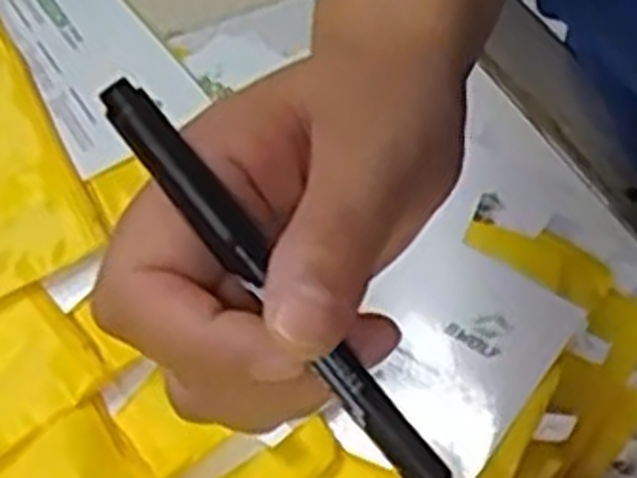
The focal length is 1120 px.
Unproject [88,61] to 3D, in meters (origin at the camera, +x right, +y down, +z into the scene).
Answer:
(-0.116, -0.090, 0.584)

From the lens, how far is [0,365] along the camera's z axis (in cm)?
44.1

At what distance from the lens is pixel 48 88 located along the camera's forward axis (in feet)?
1.823

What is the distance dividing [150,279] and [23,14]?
0.442 meters

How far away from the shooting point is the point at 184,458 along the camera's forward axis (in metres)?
0.392

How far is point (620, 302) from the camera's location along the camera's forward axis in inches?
16.73

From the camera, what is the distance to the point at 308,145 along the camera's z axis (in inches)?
10.00

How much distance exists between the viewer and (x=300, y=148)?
254 millimetres

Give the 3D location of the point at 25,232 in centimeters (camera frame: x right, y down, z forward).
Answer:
(-11.9, -0.3, 47.6)

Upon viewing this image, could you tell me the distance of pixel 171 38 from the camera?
2.036 feet

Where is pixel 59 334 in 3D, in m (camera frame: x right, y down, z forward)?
(-0.099, 0.037, 0.443)

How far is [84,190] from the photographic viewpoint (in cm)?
48.8

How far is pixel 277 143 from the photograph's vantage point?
253 millimetres
